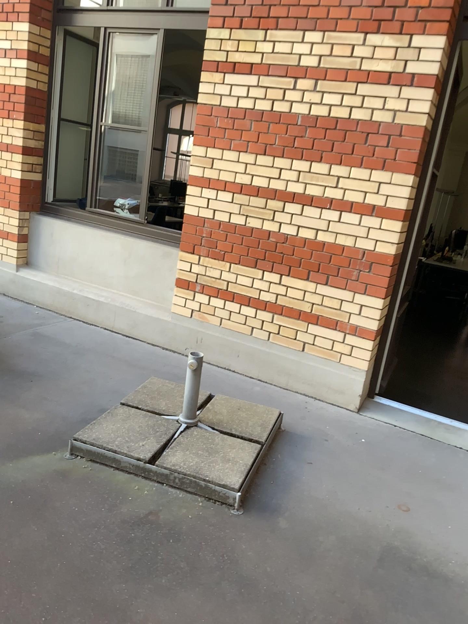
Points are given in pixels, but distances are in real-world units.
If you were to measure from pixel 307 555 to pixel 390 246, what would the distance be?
1921 mm

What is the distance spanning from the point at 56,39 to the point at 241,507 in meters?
4.17

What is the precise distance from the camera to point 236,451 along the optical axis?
8.38 ft

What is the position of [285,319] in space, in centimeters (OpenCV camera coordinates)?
(35, 6, 362)

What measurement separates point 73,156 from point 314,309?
2.83 meters

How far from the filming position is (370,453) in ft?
9.69

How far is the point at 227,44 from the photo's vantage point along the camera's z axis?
11.5 ft

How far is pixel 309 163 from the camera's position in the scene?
3.36 metres

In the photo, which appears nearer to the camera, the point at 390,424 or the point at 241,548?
the point at 241,548

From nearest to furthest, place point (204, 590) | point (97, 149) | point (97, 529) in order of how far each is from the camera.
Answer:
1. point (204, 590)
2. point (97, 529)
3. point (97, 149)

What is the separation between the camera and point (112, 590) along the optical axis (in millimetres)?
1767

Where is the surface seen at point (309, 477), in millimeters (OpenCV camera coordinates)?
(374, 842, 2613)

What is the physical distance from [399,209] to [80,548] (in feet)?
8.18

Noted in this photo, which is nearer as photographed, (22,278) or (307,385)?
(307,385)

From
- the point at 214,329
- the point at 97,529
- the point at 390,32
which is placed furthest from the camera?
the point at 214,329

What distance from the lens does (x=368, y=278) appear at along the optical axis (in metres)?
3.32

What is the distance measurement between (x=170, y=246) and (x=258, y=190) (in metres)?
0.91

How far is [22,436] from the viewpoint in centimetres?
259

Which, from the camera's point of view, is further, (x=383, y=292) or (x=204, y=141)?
(x=204, y=141)

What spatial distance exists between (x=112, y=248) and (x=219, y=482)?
263 cm

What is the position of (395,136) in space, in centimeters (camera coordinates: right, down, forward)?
(95, -104, 310)

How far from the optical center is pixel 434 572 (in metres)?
2.09

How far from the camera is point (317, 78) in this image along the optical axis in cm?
325
